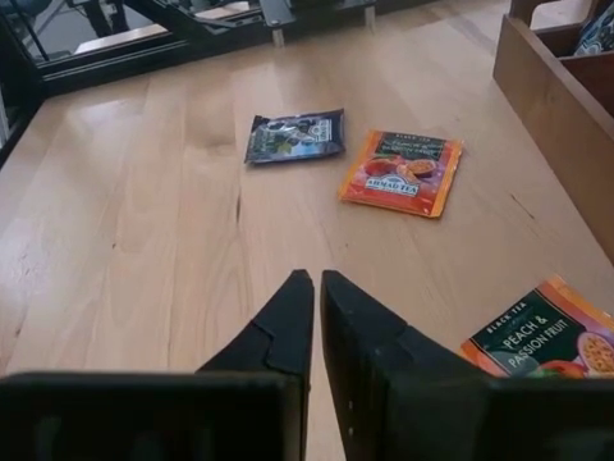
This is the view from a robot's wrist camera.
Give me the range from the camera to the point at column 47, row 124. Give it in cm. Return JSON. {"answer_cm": 42.9}
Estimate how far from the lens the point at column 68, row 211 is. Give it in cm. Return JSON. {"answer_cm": 30.7}
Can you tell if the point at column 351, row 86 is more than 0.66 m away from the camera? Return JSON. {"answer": false}
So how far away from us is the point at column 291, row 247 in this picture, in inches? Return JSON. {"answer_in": 9.8}
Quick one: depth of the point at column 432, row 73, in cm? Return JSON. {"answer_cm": 37.1}
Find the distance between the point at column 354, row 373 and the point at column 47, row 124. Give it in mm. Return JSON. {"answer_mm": 478}
